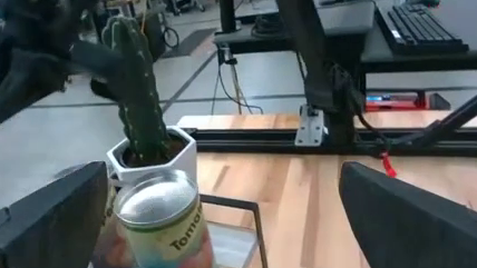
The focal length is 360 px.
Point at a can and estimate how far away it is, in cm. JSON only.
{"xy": [158, 205], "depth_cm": 27.2}
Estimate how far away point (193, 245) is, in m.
0.27
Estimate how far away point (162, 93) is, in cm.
370.7
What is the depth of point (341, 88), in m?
0.64
